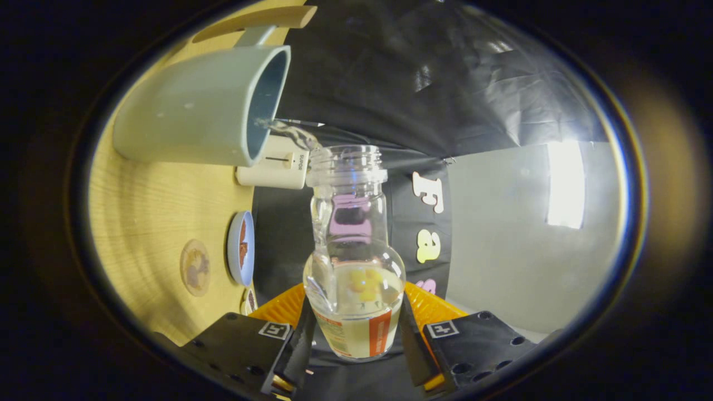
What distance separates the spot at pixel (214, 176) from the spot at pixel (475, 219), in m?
1.830 metres
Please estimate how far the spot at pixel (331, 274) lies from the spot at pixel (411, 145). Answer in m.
1.340 metres
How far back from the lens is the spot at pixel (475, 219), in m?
1.477 metres
